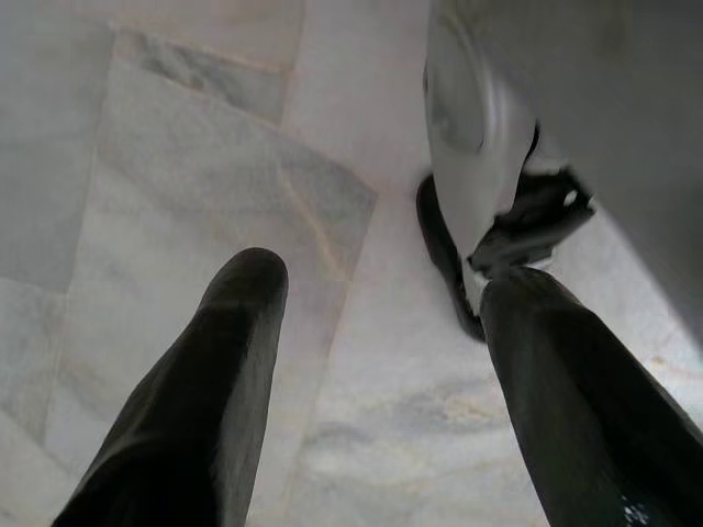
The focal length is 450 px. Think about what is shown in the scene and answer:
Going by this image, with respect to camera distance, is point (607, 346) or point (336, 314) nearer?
point (607, 346)

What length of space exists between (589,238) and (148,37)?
55.0 centimetres

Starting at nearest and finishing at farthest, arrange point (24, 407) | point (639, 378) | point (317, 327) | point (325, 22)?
1. point (639, 378)
2. point (325, 22)
3. point (317, 327)
4. point (24, 407)

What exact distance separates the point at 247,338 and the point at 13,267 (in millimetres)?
654

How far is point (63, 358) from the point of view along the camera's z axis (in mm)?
586

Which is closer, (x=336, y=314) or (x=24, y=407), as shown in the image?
(x=336, y=314)

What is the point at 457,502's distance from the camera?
0.582m

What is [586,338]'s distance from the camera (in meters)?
0.071

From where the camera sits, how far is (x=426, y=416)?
560 millimetres

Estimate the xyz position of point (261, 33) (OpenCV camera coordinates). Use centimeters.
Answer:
(-10.5, -25.7, 48.6)

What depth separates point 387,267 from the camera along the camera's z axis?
52.8 cm

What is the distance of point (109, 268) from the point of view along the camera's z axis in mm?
557

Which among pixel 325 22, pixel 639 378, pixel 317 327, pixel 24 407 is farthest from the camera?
pixel 24 407

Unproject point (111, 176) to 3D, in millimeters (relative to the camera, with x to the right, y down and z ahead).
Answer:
(-297, -109, 534)

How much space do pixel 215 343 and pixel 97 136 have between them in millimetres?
569

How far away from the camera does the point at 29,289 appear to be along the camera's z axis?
22.42 inches

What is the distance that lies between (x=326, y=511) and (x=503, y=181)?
1.812ft

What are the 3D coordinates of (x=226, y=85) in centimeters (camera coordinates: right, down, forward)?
(-14.8, -20.6, 50.2)

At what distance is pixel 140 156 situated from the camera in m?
0.527

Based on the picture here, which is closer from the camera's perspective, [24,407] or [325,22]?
[325,22]

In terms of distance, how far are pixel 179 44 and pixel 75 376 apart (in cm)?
44.5

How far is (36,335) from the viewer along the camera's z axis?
58.2 cm

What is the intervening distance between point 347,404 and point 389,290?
0.158m
